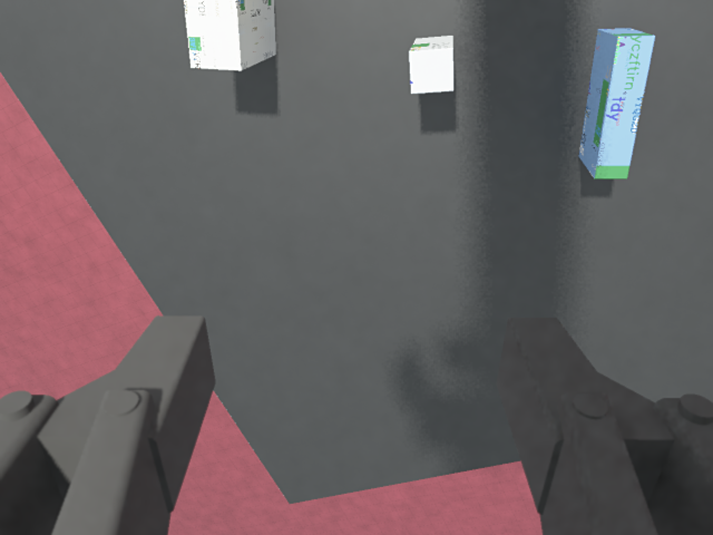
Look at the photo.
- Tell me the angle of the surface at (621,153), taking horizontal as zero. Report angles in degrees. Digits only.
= 0
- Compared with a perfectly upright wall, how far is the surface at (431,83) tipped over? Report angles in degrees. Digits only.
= 90
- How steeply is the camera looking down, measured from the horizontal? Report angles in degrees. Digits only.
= 61
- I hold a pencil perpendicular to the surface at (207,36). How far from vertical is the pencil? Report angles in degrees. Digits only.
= 0
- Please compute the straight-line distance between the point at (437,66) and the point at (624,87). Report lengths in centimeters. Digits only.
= 14
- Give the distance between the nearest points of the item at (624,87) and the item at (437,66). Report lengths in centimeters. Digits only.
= 12
